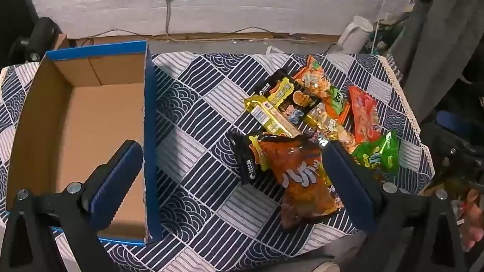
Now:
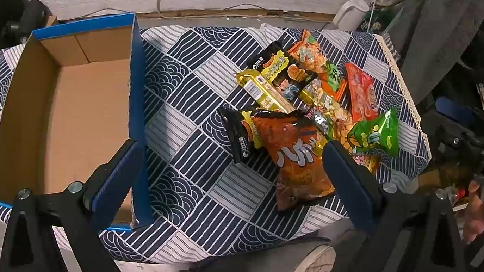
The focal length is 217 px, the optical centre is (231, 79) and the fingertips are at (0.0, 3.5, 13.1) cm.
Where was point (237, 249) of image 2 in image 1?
[243, 264]
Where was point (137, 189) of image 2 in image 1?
[148, 206]
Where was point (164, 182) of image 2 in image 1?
[174, 201]
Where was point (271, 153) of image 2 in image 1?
[276, 175]
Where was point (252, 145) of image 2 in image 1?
[259, 167]
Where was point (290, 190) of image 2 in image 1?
[295, 209]
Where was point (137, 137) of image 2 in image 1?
[149, 157]
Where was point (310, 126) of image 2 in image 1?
[314, 149]
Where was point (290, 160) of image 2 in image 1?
[294, 181]
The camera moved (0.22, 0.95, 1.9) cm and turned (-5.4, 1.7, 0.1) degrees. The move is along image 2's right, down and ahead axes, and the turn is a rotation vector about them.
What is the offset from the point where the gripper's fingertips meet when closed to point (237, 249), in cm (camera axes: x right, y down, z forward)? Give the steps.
In image 1: (243, 264)
Lens distortion: too large to triangulate
Estimated depth ≈ 23.1 cm
Right of the camera ≈ 0.9 cm
Down from the camera ≈ 23.5 cm
From the fingertips = (right, down, depth) − fingertips = (0.9, 23.5, 23.1) − (0.0, 3.5, 13.1) = (0.9, 20.0, 10.0) cm
Is that point where the fingertips would close? no
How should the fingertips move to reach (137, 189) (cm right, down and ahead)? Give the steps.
In image 1: (148, 206)
Lens distortion: too large to triangulate
Estimated depth ≈ 20.7 cm
Right of the camera ≈ -10.6 cm
Down from the camera ≈ 12.5 cm
From the fingertips = (right, down, depth) − fingertips = (-10.6, 12.5, 20.7) − (0.0, 3.5, 13.1) = (-10.6, 9.0, 7.6) cm
Is that point where the fingertips would close? no
